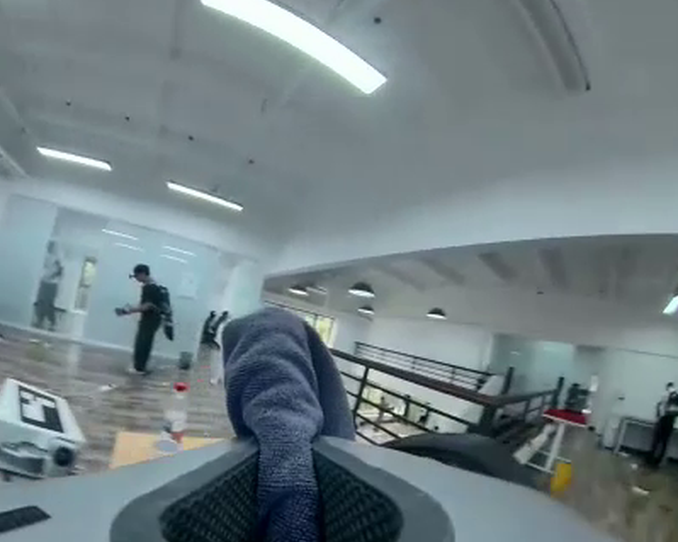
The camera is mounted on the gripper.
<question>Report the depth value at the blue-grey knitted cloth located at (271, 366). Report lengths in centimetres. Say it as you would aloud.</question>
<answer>Ten centimetres</answer>
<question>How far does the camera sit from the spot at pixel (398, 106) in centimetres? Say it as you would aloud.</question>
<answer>Two hundred seventy-two centimetres</answer>
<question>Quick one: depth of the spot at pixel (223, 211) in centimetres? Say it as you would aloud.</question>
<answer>Four hundred eighty-seven centimetres</answer>
